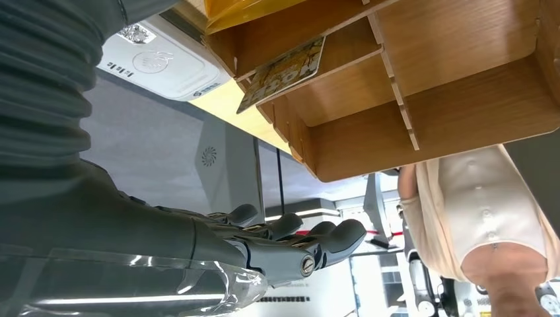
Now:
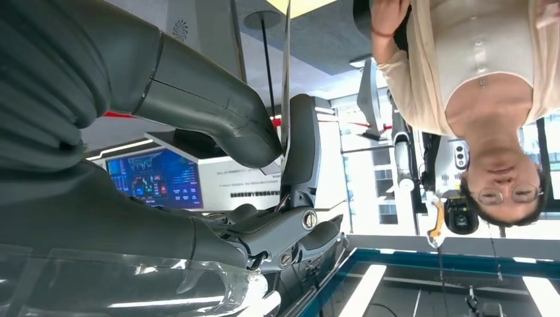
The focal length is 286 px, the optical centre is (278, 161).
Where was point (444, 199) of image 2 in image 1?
out of view
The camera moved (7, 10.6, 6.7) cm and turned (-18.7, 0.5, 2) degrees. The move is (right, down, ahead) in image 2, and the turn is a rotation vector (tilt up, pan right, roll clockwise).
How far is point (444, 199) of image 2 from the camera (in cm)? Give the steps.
Same point in image 1: out of view, so can't triangulate
Depth by eye: about 167.2 cm
